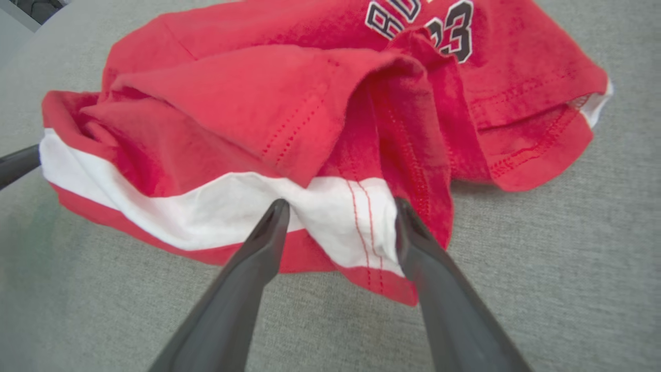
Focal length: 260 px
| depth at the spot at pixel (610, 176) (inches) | 5 |
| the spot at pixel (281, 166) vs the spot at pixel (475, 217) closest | spot at pixel (281, 166) |
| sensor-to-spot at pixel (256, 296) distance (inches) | 3 |
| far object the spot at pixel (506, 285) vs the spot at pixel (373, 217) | spot at pixel (506, 285) |
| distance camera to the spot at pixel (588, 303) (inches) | 4 |
